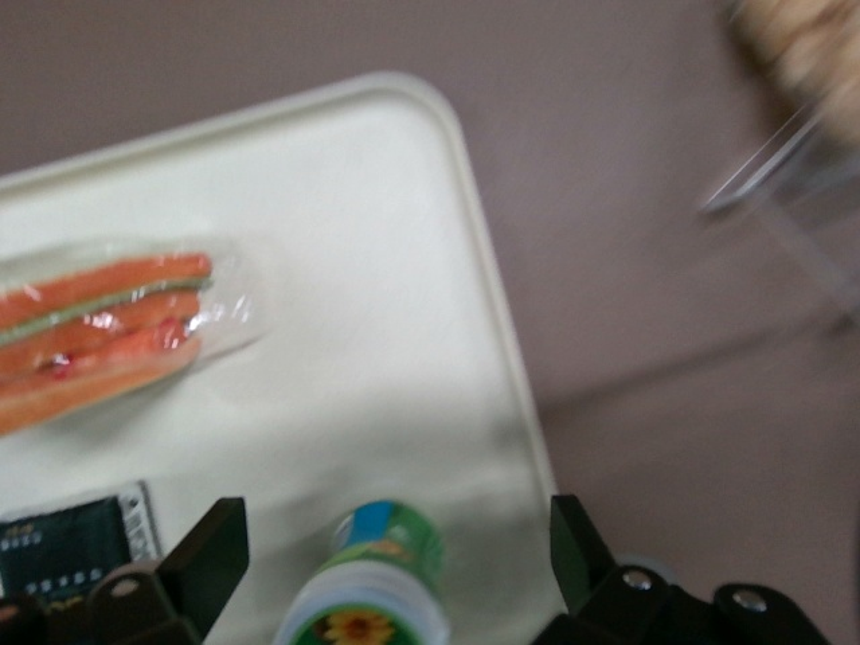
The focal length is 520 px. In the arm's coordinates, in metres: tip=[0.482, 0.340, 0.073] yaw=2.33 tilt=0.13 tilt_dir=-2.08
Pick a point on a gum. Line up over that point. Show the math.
Gum: at (379, 571)
Going straight down, the gripper lands at: (423, 439)
Offset right in the picture: about -0.009 m
Offset up in the picture: about -0.027 m
Picture right, in the arm's axes = (cos(yaw), sin(yaw)) = (cos(2.33), sin(2.33)) = (-0.688, 0.725)
Picture up, in the arm's axes = (-sin(yaw), cos(yaw)) = (-0.725, -0.688)
Move = offset right * picture right + offset up * picture up = -0.009 * (-0.688, 0.725) + (-0.027) * (-0.725, -0.688) = (0.026, 0.012) m
New position = tip + move = (0.482, 0.340) + (0.026, 0.012) = (0.508, 0.352) m
Distance to move = sqrt(0.026^2 + 0.012^2) = 0.029 m
Lined up already (within 0.02 m)? 0.029 >= 0.02, so no
